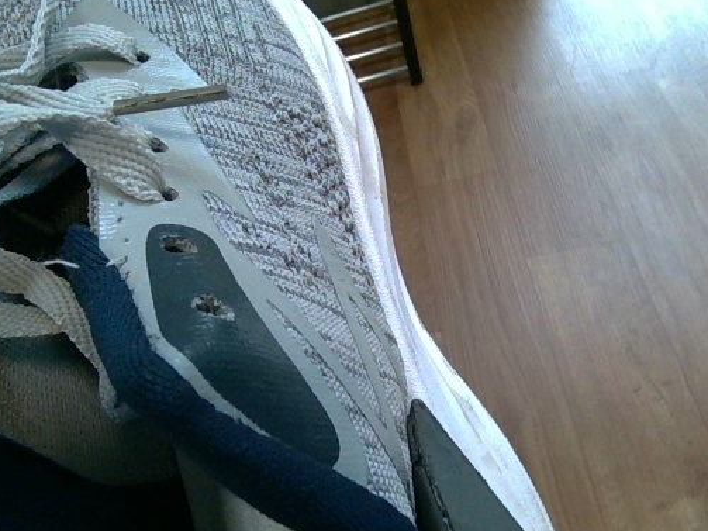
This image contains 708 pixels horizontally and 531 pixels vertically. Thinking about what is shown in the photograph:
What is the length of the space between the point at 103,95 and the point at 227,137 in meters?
0.024

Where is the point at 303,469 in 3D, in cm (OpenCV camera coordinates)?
(-0.6, 2.3, 6.2)

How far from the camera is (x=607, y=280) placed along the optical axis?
0.615 m

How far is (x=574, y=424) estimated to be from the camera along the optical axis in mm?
543

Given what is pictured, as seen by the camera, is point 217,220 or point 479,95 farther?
point 479,95

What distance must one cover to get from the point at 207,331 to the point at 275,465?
0.018 metres

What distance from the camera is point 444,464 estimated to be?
0.075 metres

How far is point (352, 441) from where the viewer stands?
0.239 feet

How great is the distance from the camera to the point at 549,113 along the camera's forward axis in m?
0.762

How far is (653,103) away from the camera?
73.4cm

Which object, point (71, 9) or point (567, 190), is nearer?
point (71, 9)

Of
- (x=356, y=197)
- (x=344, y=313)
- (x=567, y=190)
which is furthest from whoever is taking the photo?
(x=567, y=190)

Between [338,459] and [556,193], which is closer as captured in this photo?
[338,459]

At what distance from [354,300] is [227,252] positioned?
2.4 centimetres

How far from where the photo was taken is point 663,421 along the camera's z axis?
0.525 meters

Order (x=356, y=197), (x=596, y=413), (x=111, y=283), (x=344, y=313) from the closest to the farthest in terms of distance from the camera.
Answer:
(x=111, y=283), (x=344, y=313), (x=356, y=197), (x=596, y=413)

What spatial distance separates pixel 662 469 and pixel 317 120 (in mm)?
525

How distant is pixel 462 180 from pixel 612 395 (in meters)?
0.320

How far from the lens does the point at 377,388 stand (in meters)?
0.082

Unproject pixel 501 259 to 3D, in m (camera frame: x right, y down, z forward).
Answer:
(0.174, -0.006, 0.661)

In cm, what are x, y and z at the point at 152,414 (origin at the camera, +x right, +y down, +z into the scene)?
(-2.2, 1.6, 6.0)

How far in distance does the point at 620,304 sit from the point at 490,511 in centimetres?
59.3

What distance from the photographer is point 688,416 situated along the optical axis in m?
0.523
